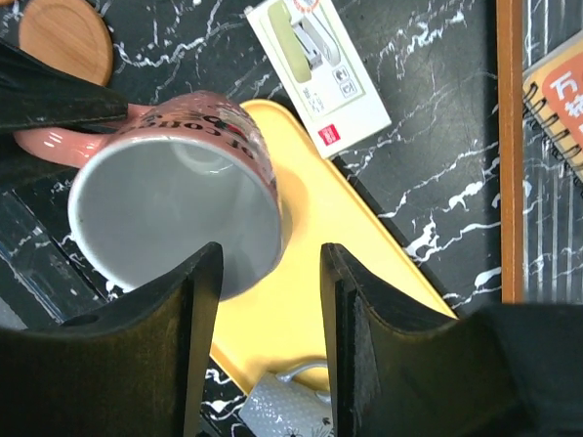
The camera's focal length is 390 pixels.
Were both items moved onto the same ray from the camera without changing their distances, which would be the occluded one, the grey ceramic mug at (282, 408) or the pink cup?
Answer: The grey ceramic mug
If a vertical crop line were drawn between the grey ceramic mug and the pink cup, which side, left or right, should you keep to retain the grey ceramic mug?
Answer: Right
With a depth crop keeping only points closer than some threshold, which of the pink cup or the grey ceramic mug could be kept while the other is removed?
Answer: The pink cup
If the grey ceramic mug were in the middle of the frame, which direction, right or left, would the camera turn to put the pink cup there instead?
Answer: Left
